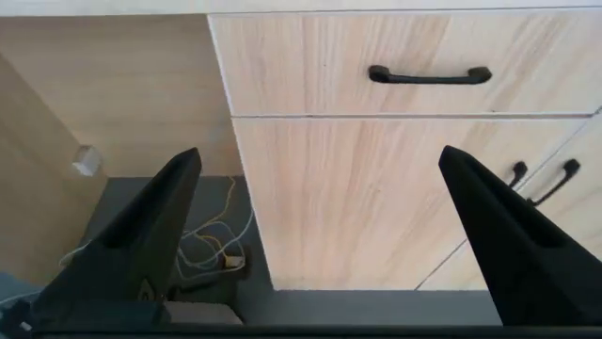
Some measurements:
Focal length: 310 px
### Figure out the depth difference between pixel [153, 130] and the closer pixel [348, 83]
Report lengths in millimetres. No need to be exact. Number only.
689

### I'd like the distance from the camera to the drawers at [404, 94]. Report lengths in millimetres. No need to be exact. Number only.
368

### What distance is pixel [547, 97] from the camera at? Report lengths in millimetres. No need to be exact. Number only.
364

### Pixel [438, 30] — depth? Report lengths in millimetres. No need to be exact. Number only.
309

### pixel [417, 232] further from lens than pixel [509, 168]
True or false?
true

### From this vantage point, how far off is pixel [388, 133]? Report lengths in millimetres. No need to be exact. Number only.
408

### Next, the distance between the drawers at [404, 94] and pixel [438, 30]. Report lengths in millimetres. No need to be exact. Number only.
79

